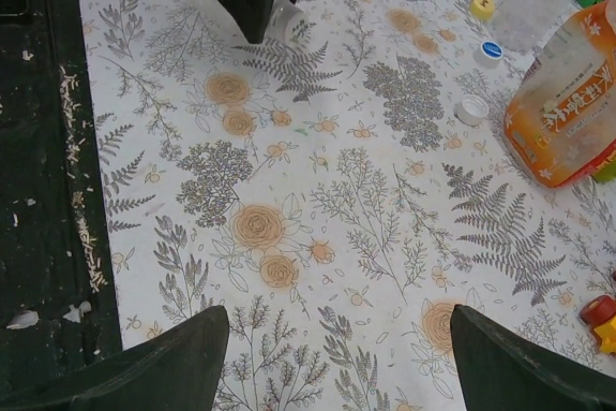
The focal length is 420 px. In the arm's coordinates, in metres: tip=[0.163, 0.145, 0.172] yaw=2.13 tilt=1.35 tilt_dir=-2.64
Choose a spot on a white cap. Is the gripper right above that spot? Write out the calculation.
White cap: at (472, 109)
Where the gripper would land: (289, 393)
Offset right in the image ≈ 0.174 m
Offset up in the image ≈ 0.292 m
Image right, in the arm's axes = (cos(yaw), sin(yaw)) = (cos(2.13), sin(2.13)) = (-0.531, 0.848)
Image up, in the arm's axes = (-sin(yaw), cos(yaw)) = (-0.848, -0.531)
Move = offset right × image right + offset up × image up = 0.174 × (-0.531, 0.848) + 0.292 × (-0.848, -0.531) = (-0.340, -0.008) m
New position = tip + move = (0.163, 0.145) + (-0.340, -0.008) = (-0.177, 0.137) m
Length of the move = √((-0.340)² + (-0.008)²) = 0.340 m
Lined up (within 0.02 m)? 0.340 ≥ 0.02, so no
